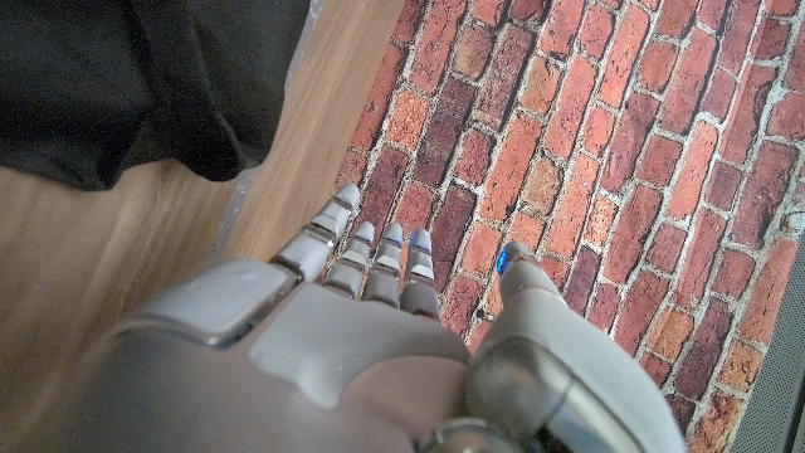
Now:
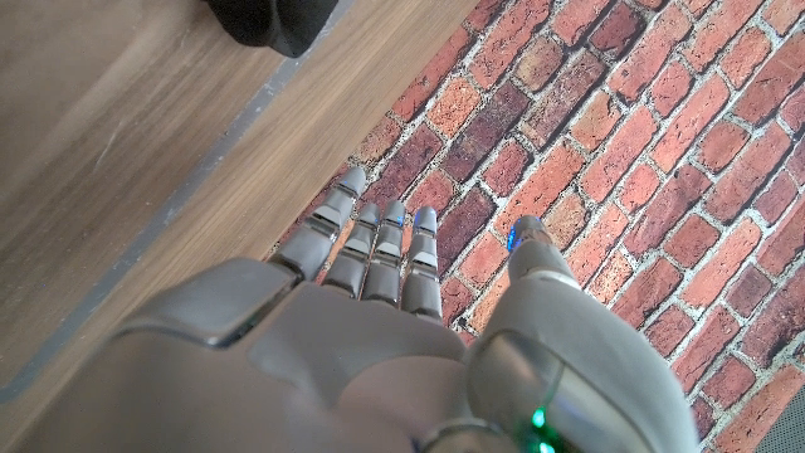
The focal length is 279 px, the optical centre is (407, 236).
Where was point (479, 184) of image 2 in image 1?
[454, 181]
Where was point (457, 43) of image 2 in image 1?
[391, 60]
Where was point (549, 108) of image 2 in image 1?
[494, 89]
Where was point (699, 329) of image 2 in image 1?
[692, 236]
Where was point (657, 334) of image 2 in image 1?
[657, 255]
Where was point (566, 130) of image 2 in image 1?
[516, 103]
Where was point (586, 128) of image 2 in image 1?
[534, 95]
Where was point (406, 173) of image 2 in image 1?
[384, 196]
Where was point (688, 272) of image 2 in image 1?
[666, 189]
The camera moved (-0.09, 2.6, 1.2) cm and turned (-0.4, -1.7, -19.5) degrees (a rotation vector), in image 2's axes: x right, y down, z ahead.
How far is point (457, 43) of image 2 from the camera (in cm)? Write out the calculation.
Match in image 1: (391, 60)
Lens distortion: small, but non-square pixels can throw off triangulation
Depth ≈ 48.3 cm
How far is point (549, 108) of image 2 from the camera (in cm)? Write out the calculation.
Match in image 1: (494, 89)
Lens distortion: small, but non-square pixels can throw off triangulation
Depth ≈ 48.8 cm
